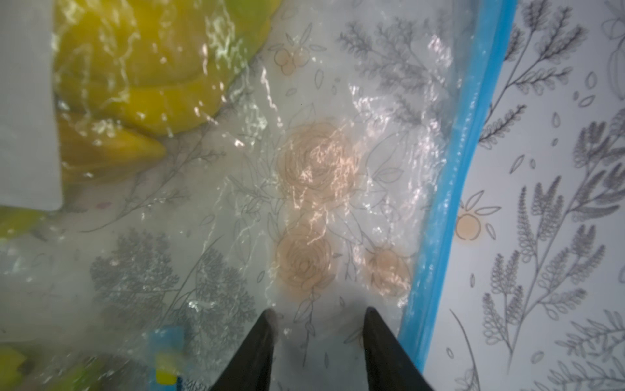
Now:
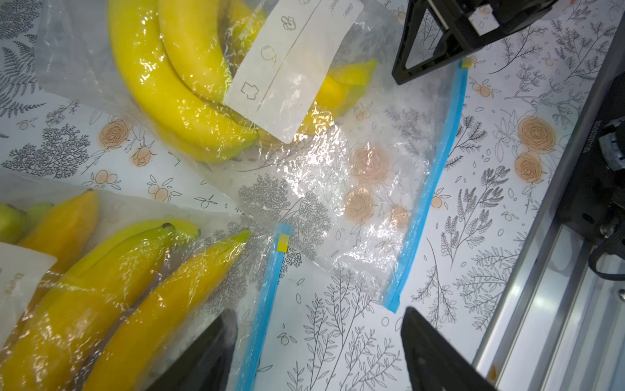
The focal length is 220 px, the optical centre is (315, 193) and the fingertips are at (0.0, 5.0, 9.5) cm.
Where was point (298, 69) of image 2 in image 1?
out of view
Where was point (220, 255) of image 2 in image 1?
out of view
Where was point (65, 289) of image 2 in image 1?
out of view
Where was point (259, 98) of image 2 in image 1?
out of view
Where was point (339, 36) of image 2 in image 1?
out of view
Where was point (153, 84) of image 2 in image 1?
out of view
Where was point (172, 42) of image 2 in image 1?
out of view
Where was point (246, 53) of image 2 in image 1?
out of view
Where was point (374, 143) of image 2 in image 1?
[324, 119]
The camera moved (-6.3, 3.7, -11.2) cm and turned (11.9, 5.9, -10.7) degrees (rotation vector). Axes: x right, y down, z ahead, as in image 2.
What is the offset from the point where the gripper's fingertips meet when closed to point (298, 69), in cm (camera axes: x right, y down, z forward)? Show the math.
In image 1: out of view, so can't triangulate
Depth by eye ≈ 16.2 cm
Right of the camera ≈ -1.3 cm
Down from the camera ≈ -8.6 cm
Offset = (right, down, depth) − fingertips = (-1.3, -8.6, 16.2) − (0.0, 5.0, 9.5) = (-1.3, -13.6, 6.7) cm
Between the fingers? no
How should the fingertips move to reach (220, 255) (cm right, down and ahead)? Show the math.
In image 1: out of view, so can't triangulate
Depth by eye ≈ 16.5 cm
Right of the camera ≈ -7.2 cm
Down from the camera ≈ 4.3 cm
Offset = (right, down, depth) − fingertips = (-7.2, 4.3, 16.5) − (0.0, 5.0, 9.5) = (-7.2, -0.7, 7.0) cm
Between the fingers? no
